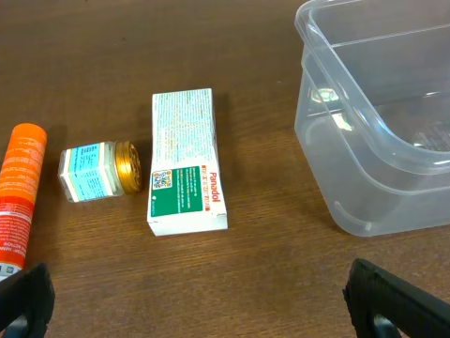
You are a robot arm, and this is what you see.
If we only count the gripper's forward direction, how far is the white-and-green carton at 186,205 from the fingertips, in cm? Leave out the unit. 9.7
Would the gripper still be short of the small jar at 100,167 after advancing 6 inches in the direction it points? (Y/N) N
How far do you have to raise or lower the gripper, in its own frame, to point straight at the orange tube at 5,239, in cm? 5.5 down
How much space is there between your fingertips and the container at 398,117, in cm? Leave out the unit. 24.5
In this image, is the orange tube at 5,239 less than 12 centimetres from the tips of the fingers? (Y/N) N
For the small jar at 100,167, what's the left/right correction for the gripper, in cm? 7.1 to the left
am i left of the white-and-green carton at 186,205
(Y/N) N
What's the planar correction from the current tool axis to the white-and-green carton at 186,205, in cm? 1.1 to the left and 3.6 down
